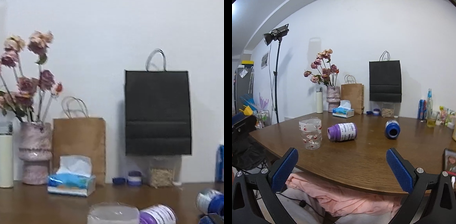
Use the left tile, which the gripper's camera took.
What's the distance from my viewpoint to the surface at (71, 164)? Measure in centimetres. 79
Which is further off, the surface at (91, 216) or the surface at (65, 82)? surface at (65, 82)
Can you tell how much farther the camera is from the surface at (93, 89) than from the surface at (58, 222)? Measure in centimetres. 54
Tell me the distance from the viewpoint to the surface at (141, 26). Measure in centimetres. 105
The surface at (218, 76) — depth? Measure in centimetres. 105
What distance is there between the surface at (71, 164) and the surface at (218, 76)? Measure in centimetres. 77
